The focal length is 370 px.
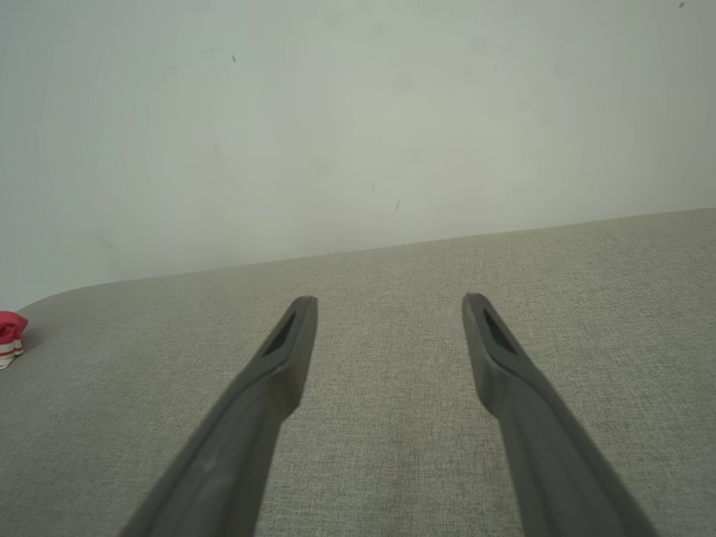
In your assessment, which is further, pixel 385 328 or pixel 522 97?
pixel 522 97

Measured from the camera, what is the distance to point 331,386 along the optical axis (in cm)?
24.6

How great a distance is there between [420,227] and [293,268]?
0.22 meters

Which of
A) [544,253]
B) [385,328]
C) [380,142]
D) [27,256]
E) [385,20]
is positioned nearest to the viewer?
[385,328]

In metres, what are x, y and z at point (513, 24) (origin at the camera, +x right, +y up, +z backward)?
(0.182, 0.288, -0.409)

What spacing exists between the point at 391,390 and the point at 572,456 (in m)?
0.18

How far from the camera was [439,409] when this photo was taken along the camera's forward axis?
210 millimetres

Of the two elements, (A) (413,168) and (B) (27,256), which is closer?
(A) (413,168)

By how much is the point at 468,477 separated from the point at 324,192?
47.0 centimetres

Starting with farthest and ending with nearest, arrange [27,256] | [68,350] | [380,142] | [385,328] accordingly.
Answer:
[27,256] → [380,142] → [68,350] → [385,328]

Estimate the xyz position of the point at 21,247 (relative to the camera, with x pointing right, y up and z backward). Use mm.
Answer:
(-672, 43, -792)

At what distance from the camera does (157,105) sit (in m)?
0.58

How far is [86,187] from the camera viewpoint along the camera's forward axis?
682mm

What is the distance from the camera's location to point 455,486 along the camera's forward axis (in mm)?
174

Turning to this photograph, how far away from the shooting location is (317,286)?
1.233ft

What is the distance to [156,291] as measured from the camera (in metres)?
0.47

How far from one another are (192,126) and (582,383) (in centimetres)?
60.4

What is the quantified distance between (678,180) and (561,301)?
35.7cm

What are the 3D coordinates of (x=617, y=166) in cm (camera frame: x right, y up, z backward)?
(34.7, 13.7, -45.2)

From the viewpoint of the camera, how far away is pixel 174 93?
1.841 ft

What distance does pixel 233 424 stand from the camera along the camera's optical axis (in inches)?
2.79

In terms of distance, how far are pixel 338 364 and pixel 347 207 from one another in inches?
14.05

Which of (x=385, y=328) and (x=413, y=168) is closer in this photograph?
(x=385, y=328)
